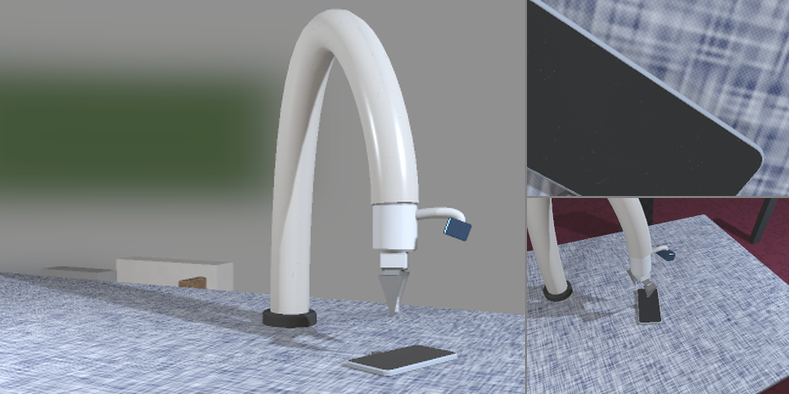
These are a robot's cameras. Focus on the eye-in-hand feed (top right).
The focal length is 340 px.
the phone at (599,123) distance from lens: 0.160 metres
3D dist the surface at (667,95) to the phone at (599,123): 0.035 metres
camera range to the surface at (784,115): 0.190 metres
camera range to the surface at (554,144): 0.157 metres
the surface at (554,144) to the surface at (704,84) dist: 0.079 metres
